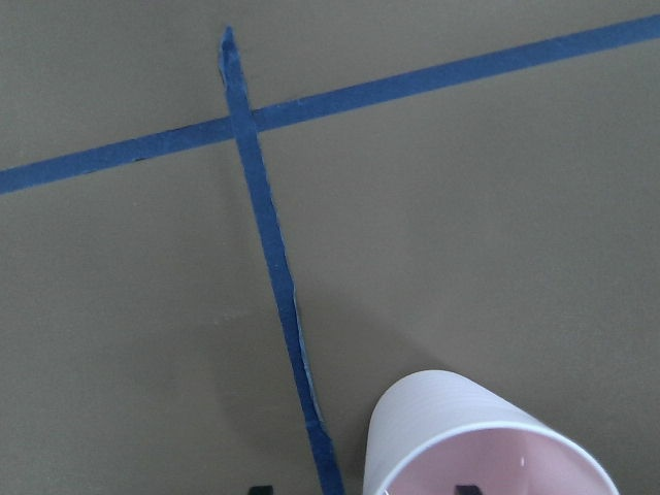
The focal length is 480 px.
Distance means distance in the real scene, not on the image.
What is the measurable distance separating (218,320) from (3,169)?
0.381ft

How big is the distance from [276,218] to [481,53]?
0.379 feet

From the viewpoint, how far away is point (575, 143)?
213 millimetres

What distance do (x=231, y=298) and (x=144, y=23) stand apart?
0.416 ft

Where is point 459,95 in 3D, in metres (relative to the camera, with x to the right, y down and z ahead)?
(0.057, -0.068, 0.211)

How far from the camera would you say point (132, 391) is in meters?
0.22

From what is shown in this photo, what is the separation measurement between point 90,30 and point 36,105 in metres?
0.04

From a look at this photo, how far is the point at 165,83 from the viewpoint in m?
0.21

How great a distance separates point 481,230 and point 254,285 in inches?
4.11

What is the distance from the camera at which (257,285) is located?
0.708 feet

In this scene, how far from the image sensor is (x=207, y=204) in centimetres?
21.4

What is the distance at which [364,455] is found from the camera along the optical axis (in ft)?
0.72

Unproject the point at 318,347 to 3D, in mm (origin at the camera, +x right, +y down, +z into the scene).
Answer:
(-6, 44, 217)

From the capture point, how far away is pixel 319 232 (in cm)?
21.4

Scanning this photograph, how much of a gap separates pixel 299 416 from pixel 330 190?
0.10 metres

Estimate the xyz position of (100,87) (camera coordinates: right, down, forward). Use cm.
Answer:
(-10.1, -7.2, 21.1)

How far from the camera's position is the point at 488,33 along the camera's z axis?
8.28 inches

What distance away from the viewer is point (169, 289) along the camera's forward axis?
8.49 inches
